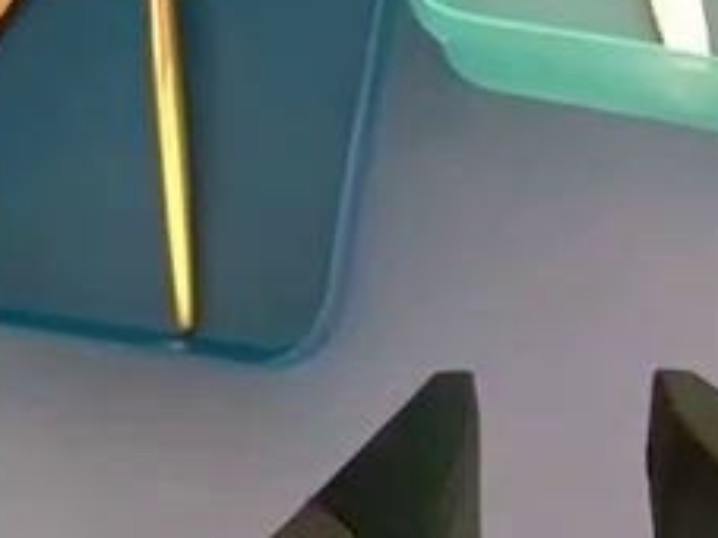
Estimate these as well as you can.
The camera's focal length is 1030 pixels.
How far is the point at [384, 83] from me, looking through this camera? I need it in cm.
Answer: Around 30.4 centimeters.
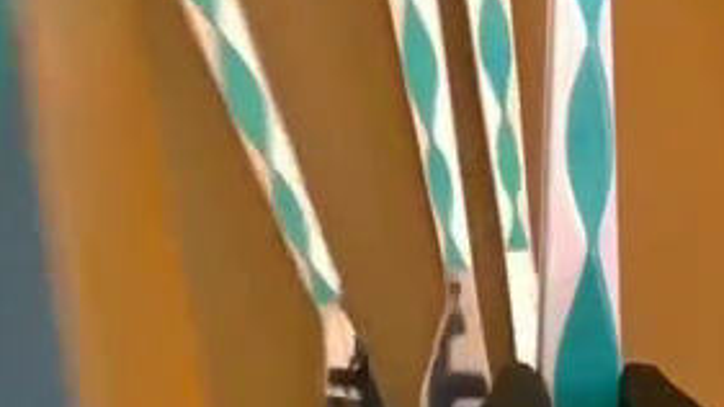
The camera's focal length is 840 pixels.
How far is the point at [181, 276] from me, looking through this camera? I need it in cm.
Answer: Around 20.2 centimeters.
